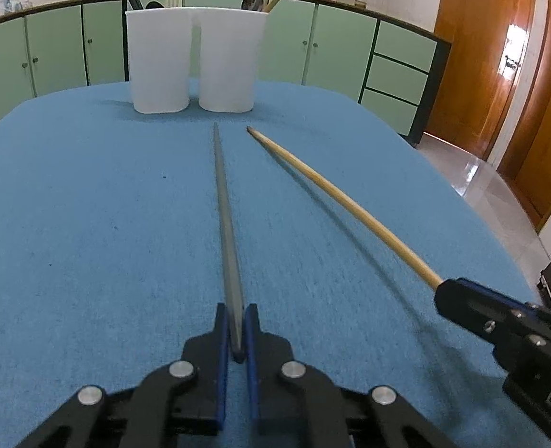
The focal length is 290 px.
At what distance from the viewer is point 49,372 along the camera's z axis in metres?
0.09

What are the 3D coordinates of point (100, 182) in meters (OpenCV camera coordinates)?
(-0.128, -0.033, 0.188)

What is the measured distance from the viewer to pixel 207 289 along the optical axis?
138 millimetres

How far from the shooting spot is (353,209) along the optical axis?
185 millimetres

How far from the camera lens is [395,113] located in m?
1.66

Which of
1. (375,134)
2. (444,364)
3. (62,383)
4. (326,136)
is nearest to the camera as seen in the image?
(62,383)

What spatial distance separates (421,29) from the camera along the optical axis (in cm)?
127.6

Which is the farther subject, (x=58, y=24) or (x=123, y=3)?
(x=123, y=3)

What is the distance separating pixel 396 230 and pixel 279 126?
17.1 centimetres

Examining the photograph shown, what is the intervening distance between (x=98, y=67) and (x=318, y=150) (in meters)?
1.94

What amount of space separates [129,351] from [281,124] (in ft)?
0.89

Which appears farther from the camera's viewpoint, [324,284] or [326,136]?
[326,136]

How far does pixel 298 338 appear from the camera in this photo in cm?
12.6

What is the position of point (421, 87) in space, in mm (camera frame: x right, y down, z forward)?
(921, -839, 1506)

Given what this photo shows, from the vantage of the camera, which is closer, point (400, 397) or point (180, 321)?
point (400, 397)

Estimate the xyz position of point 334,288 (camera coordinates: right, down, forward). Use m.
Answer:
(0.032, 0.034, 0.152)

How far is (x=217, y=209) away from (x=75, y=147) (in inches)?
6.55

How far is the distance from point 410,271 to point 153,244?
0.516 feet

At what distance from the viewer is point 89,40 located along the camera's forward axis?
1.29 metres

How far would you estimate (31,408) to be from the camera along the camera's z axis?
7.0 cm

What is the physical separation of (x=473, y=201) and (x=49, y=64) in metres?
2.49

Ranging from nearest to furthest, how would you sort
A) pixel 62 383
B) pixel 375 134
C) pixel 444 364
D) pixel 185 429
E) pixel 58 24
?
pixel 185 429
pixel 62 383
pixel 444 364
pixel 375 134
pixel 58 24

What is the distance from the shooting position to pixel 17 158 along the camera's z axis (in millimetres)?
200
